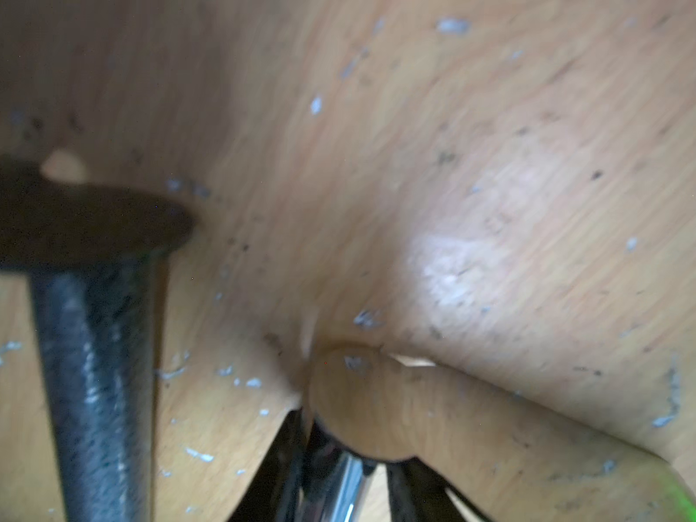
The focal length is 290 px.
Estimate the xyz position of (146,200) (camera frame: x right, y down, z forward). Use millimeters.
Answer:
(-57, -16, 80)

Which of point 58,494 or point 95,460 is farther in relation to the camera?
point 58,494

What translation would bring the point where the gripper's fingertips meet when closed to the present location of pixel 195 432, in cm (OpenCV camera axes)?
(-5.5, 1.1, 1.4)

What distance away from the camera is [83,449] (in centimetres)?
7.3

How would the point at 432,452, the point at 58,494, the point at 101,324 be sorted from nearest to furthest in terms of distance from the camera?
the point at 101,324 → the point at 432,452 → the point at 58,494

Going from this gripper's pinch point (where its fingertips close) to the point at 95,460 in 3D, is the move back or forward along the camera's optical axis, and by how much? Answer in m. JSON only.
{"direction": "back", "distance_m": 0.020}

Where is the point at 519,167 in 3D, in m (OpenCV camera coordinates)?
(0.044, -0.023, 0.077)

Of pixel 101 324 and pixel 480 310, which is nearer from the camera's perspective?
pixel 101 324

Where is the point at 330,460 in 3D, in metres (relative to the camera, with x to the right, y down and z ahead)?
(-0.005, 0.053, 0.084)

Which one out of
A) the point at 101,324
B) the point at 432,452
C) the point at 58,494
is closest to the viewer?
the point at 101,324

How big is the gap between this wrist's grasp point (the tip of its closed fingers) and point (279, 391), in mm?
23

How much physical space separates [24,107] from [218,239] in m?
0.06

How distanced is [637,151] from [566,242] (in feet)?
0.08

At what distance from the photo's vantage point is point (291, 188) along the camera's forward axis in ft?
0.26

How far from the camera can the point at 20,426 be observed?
0.11m

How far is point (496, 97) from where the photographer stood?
2.84 inches

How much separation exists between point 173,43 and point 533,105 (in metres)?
0.09

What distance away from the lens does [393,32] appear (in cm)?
6.7

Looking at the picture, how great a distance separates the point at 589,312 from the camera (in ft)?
0.30

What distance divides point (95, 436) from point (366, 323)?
0.252 feet

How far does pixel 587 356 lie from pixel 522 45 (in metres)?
0.09

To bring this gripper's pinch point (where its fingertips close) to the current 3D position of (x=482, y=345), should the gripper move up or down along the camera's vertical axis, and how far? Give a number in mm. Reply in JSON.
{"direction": "up", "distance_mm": 25}

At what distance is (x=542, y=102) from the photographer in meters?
0.07

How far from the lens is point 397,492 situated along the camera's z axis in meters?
0.07

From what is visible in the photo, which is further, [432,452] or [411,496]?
[432,452]

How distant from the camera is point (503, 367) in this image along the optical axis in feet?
0.32

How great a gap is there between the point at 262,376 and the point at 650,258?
0.399 feet
